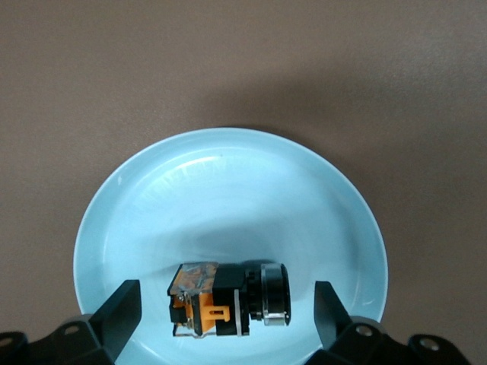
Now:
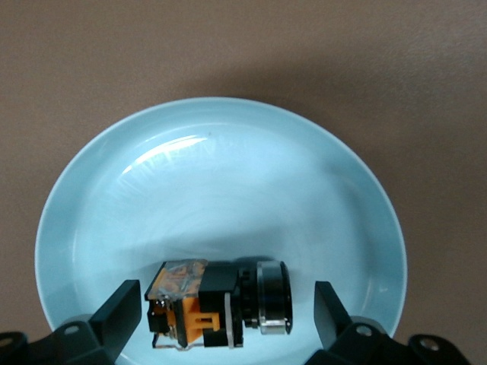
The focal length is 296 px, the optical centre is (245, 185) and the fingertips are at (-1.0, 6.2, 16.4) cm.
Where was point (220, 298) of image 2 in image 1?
[230, 294]
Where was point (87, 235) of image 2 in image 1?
[115, 241]
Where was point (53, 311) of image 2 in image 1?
[86, 306]
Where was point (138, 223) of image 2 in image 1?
[159, 230]
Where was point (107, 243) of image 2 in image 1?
[133, 248]
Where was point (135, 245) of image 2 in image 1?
[156, 249]
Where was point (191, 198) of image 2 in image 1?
[205, 209]
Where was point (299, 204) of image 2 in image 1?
[296, 215]
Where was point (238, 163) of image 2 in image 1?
[245, 179]
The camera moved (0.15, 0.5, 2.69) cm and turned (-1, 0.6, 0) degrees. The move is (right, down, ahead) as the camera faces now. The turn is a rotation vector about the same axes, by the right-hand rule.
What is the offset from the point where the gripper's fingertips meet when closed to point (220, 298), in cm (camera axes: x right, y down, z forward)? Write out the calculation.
Same point in image 1: (230, 294)
Lens distortion: small, but there's too little parallax to triangulate reliably
Depth ≈ 13.2 cm
Right of the camera = (x − centre x) × depth / focal length = (220 − 245) × 13.2 / 296 = -1.1 cm
Down from the camera = (y − centre y) × depth / focal length = (298 − 185) × 13.2 / 296 = 5.0 cm
Offset = (right, down, depth) − fingertips = (-1.1, 5.0, 13.2) − (-1.0, 6.2, 16.4) = (-0.1, -1.2, -3.2) cm
Would closing now pinch that exact spot? maybe
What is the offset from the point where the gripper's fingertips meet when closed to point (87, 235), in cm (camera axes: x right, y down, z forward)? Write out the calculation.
Same point in image 1: (115, 241)
Lens distortion: small
Without the rotation = (115, 241) rotated by (1, -0.6, 0) degrees = (112, 236)
Shift in x = 112 − 87 = 25 px
Pixels from centre = 112 − 245 = -133 px
Depth = (focal length × move right − pixels from centre × move ahead) / shift = (296 × 0.15 − (-133) × 2.69) / 25 = (44.4 − (-357.77)) / 25 = 402.17 / 25 = 16.1 cm
Right of the camera = (x − centre x) × depth / focal length = (87 − 245) × 16.1 / 296 = -8.6 cm
Down from the camera = (y − centre y) × depth / focal length = (235 − 185) × 16.1 / 296 = 2.7 cm
Offset = (right, down, depth) − fingertips = (-8.6, 2.7, 16.1) − (-1.0, 6.2, 16.4) = (-7.6, -3.5, -0.3) cm
Would closing now pinch that exact spot? no
